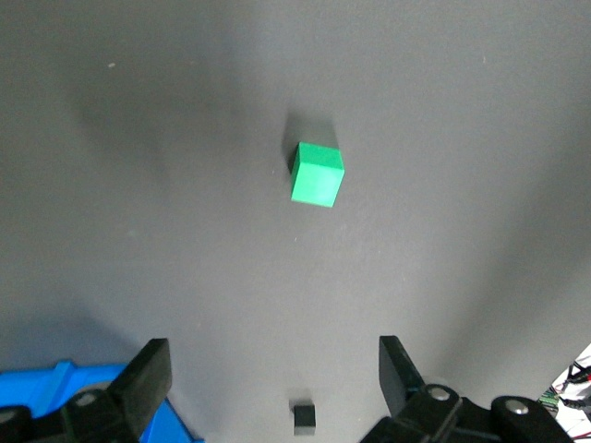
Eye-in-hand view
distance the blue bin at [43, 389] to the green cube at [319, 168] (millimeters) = 474
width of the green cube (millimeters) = 38
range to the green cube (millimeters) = 269
